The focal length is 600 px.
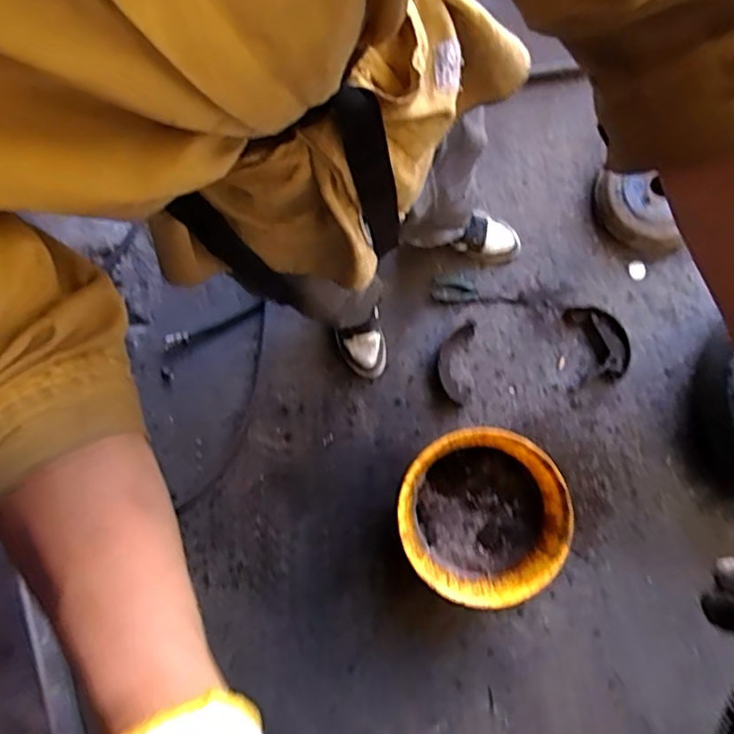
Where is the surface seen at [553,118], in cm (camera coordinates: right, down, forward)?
(44.9, -60.0, 143.9)

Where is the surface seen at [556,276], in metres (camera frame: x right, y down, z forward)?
(0.449, -0.213, 1.411)

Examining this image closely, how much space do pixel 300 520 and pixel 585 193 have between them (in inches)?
40.43

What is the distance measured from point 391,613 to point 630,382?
761mm

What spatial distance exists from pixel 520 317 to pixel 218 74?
122.6 cm

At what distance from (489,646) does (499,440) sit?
1.546 ft

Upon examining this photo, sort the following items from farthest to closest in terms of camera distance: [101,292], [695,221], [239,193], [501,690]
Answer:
[501,690] → [239,193] → [101,292] → [695,221]

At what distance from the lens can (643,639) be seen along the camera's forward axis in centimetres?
129.5

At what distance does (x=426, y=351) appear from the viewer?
4.631 feet

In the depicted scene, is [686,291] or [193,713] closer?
[193,713]

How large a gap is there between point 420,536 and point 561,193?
2.874ft

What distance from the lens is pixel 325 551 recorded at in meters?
1.362

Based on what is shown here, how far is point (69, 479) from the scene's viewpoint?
26.4 centimetres

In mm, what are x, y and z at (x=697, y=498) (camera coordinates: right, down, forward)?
(752, 300, 1357)

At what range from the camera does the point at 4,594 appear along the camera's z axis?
137.5 cm

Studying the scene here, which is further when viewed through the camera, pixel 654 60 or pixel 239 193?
pixel 239 193

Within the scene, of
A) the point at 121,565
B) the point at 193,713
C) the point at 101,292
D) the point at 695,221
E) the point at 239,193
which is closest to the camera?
the point at 193,713

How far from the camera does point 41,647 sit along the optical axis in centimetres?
136.2

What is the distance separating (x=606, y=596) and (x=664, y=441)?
370mm

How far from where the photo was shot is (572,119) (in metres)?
1.432

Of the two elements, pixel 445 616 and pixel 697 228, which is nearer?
pixel 697 228

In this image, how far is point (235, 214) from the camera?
0.470 metres

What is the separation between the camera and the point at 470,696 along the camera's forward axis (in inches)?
52.05
